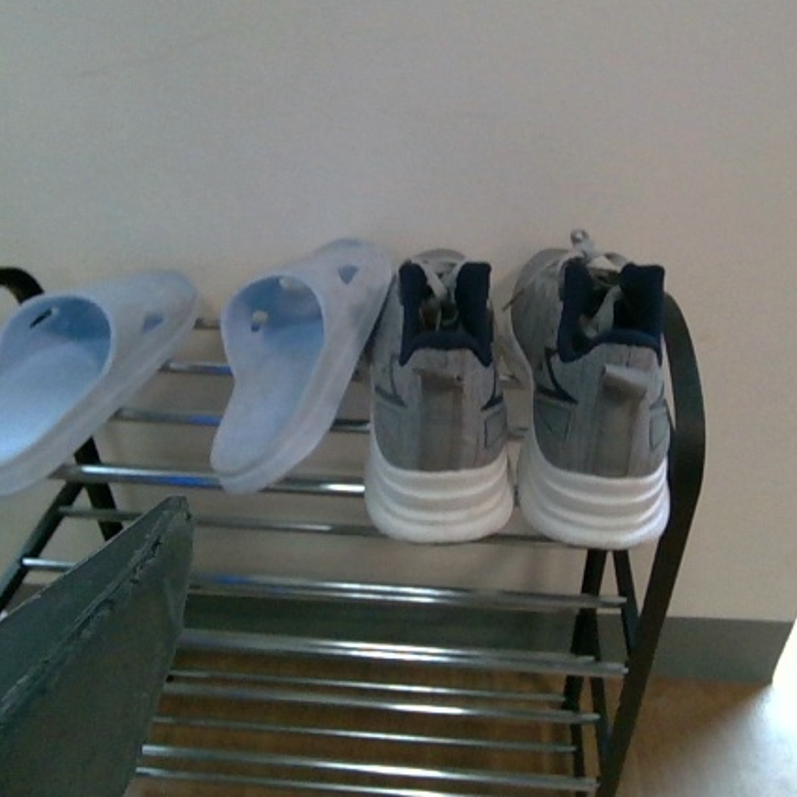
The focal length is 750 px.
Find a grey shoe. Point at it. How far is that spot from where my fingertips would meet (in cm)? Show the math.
Where the fingertips would meet: at (500, 524), depth ≈ 10.0 cm
Grey shoe: at (438, 487), depth ≈ 37.6 cm
Forward = object depth - fingertip depth = 37.6 - 10.0 = 27.6 cm
Right of the fingertips ≈ -1.0 cm
Down from the fingertips ≈ 4.3 cm
Distance = sqrt(forward^2 + right^2 + down^2) = sqrt(27.6^2 + (-1.0)^2 + 4.3^2) = 28.0 cm
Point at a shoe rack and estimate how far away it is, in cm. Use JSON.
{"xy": [315, 683], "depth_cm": 80.3}
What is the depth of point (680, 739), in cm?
80.8
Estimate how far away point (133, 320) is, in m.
0.459
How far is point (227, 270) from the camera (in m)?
0.562
